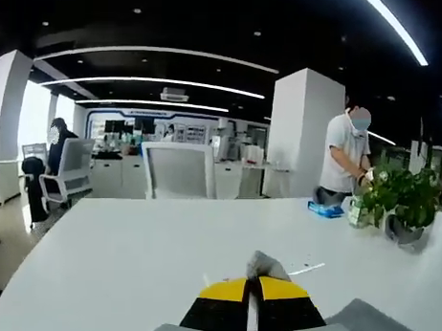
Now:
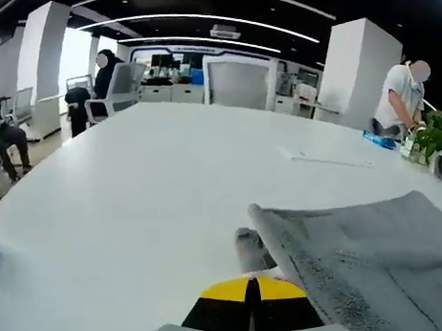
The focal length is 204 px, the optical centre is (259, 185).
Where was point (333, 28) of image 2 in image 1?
[276, 82]
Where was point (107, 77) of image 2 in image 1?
[58, 152]
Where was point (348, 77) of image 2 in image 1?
[294, 132]
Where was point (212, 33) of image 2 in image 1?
[162, 96]
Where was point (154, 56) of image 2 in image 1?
[107, 122]
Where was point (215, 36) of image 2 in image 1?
[165, 100]
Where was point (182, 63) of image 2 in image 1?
[134, 128]
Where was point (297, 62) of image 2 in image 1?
[245, 119]
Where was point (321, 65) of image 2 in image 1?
[268, 119]
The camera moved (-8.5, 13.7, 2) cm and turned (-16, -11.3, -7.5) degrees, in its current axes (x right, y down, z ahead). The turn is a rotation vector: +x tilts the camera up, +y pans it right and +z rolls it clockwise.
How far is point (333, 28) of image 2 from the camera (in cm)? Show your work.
In image 1: (276, 82)
Lens distortion: too large to triangulate
Depth ≈ 309.8 cm
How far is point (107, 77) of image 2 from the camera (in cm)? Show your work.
In image 1: (58, 152)
Lens distortion: too large to triangulate
Depth ≈ 131.2 cm
